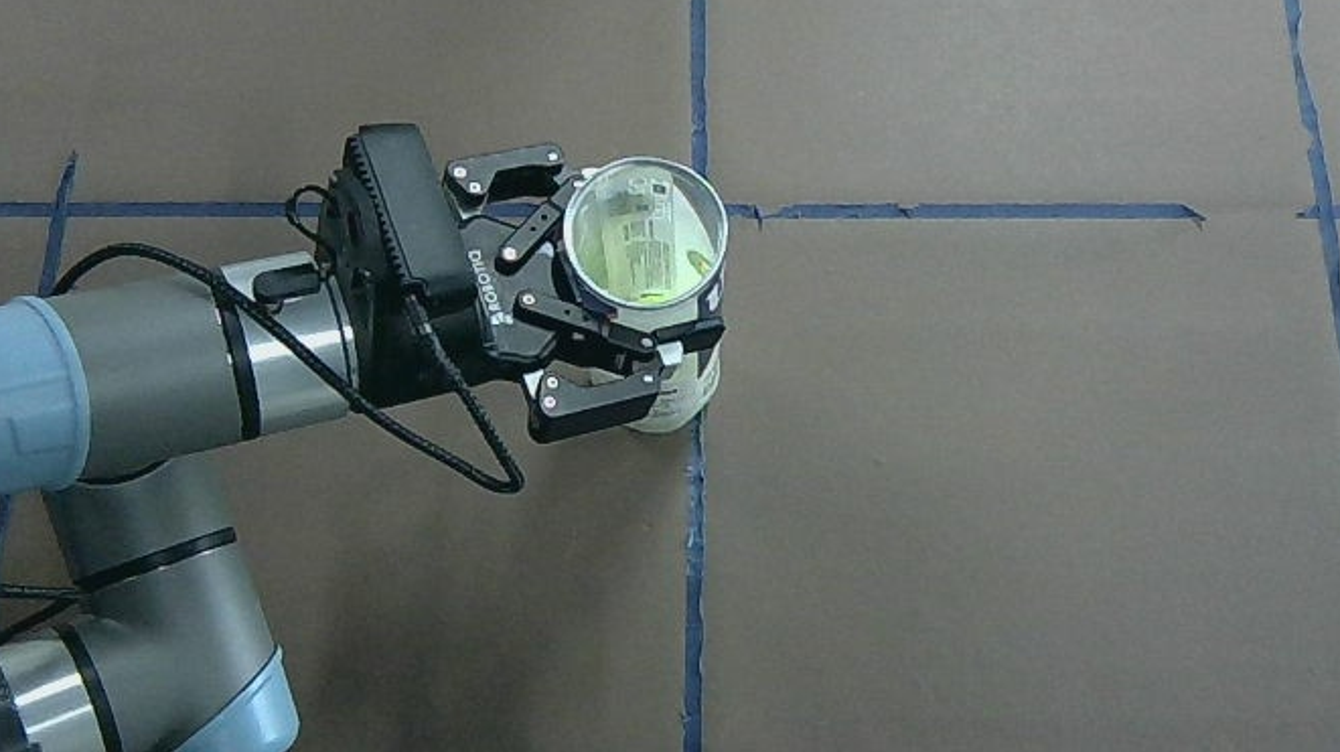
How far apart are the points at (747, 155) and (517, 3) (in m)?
0.19
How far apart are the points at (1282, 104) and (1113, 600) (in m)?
0.36
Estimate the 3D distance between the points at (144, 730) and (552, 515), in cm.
26.1
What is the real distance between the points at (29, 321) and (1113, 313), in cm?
60.3
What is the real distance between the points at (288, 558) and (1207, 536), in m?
0.53
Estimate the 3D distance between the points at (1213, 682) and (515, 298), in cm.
44.8
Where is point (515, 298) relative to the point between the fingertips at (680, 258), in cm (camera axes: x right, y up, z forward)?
-7.3, -2.3, -5.2
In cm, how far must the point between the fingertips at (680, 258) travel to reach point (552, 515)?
20.4
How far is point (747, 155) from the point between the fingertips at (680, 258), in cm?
23.0
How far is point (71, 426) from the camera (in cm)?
55.0
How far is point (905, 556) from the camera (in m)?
0.82
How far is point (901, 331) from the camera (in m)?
0.87
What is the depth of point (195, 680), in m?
0.64
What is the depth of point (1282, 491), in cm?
83.4
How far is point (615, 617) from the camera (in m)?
0.81
